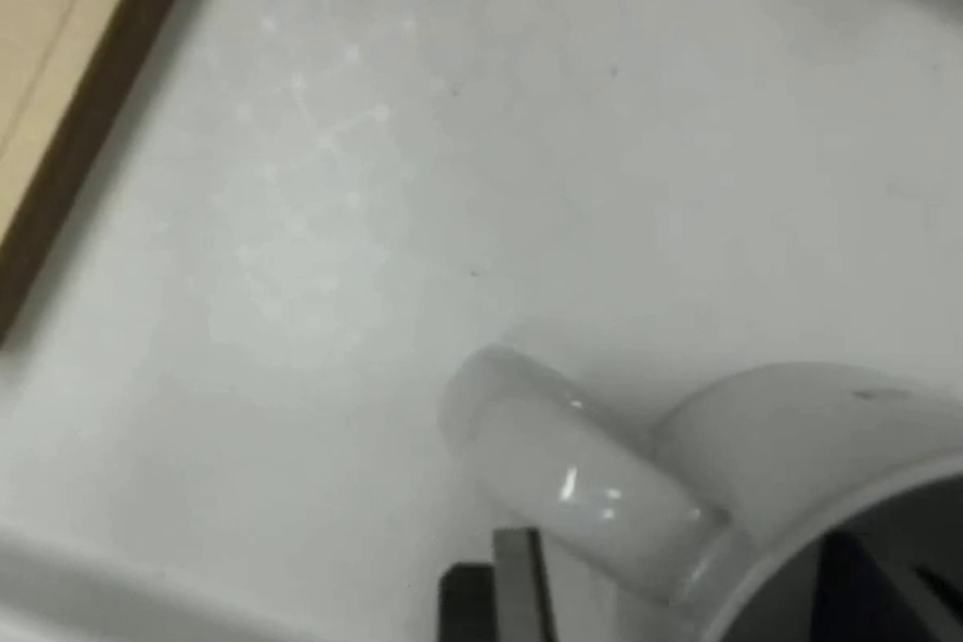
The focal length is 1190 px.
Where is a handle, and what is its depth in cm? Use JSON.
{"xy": [530, 435], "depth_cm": 16.2}
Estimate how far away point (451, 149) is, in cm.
22.5
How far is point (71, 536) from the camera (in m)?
0.24
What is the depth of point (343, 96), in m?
0.22
